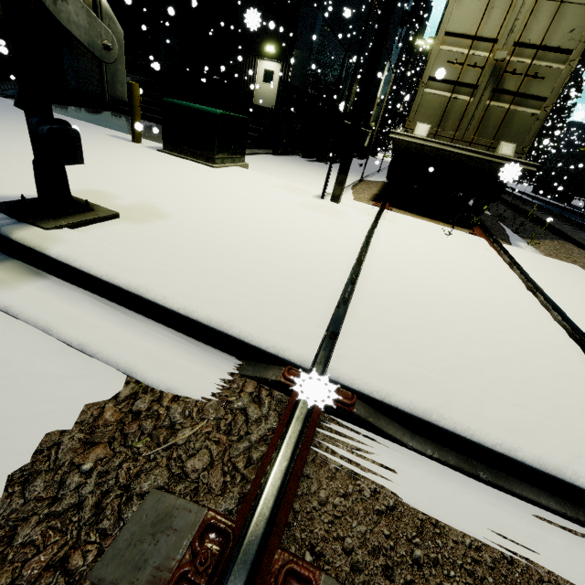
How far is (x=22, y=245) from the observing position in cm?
223

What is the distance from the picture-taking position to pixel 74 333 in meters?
1.79

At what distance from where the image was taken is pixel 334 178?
9641mm

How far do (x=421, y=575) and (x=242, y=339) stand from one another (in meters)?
1.32

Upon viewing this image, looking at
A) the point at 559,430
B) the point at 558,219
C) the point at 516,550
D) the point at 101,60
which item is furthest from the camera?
the point at 558,219

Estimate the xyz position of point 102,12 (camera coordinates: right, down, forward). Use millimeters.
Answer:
(-1431, -2114, 2207)

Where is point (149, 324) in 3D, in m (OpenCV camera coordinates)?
(-0.97, 0.21, 1.99)

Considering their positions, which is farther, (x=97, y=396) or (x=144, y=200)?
(x=144, y=200)

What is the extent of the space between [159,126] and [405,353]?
12795mm

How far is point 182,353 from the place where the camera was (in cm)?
182

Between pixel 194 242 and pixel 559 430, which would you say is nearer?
pixel 559 430

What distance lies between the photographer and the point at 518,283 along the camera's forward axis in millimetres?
3785

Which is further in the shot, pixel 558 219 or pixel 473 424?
pixel 558 219

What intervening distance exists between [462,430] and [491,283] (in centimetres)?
273

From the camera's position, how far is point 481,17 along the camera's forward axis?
5398 millimetres

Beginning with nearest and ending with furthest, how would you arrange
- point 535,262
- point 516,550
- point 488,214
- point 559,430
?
point 516,550 < point 559,430 < point 535,262 < point 488,214

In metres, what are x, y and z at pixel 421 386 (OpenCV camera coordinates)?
(0.75, 0.54, 1.70)

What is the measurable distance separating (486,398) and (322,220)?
10.7ft

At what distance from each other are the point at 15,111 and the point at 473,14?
1025 cm

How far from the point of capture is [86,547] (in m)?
1.00

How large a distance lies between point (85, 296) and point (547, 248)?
27.3 feet

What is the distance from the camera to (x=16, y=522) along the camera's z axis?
1.05 meters

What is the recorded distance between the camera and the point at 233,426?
1.47 meters
